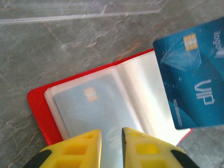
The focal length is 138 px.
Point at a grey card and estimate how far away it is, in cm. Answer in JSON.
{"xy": [89, 105], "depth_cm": 11.0}
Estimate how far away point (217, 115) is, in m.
0.110
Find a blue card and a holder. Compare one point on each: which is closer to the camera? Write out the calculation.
Blue card: at (192, 80), depth ≈ 11.2 cm
Holder: at (140, 91), depth ≈ 13.4 cm
Comparison: 11.2 < 13.4
Closer: blue card
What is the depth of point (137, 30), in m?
0.167
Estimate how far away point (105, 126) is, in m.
0.112
